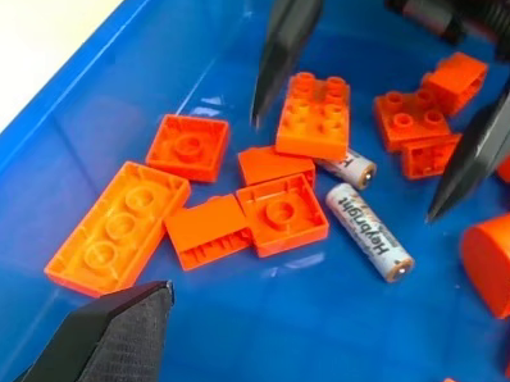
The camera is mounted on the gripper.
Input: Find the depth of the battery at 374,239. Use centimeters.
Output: 20.6 centimeters
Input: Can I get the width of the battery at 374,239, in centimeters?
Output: 1.3 centimeters
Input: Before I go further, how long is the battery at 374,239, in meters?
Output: 0.047 meters
